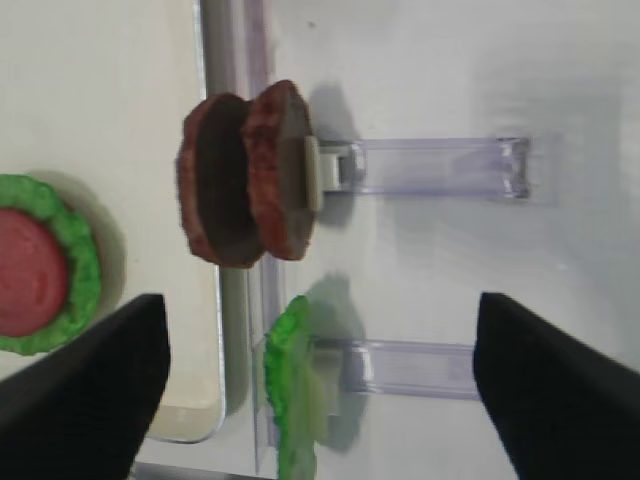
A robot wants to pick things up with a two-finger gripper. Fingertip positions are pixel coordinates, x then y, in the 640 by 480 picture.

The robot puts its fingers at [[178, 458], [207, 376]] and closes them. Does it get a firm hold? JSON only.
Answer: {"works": true}

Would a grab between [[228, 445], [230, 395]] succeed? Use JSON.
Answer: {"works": false, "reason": "finger_hits_object"}

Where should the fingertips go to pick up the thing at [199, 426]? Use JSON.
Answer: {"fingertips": [[144, 412], [254, 366]]}

